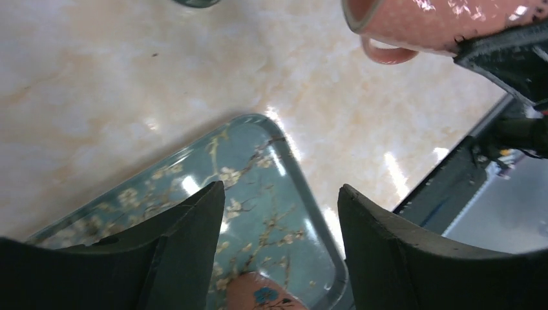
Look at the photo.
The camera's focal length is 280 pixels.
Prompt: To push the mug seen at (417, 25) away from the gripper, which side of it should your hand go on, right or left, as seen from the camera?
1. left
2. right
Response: 1.

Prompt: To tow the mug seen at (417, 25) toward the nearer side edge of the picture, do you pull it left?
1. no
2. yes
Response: 1.

